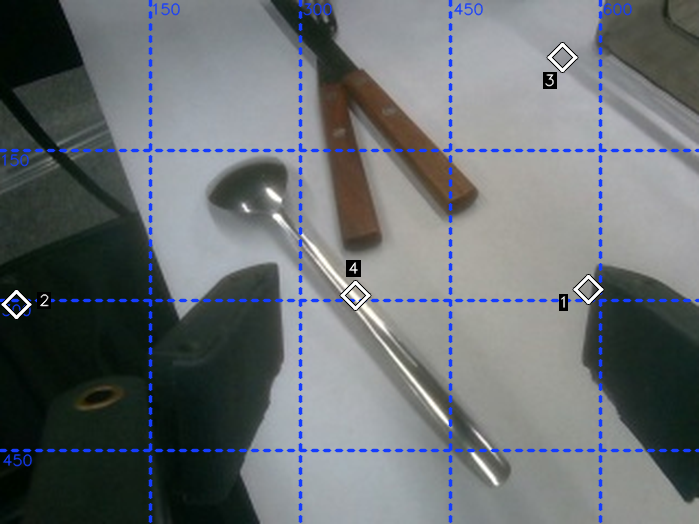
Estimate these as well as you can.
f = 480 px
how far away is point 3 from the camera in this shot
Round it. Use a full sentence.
Relative to the camera, point 3 sits at a depth of 9 inches.
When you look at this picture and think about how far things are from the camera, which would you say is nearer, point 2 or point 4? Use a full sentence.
Weighing point 2 against point 4 for camera distance, the nearer is point 4.
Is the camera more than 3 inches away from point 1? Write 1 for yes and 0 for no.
1
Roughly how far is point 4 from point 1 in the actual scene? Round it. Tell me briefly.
The Euclidean distance from point 4 to point 1 measures 4 inches.
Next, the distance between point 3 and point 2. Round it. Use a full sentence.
The segment joining point 3 and point 2 has a length of 13 inches.
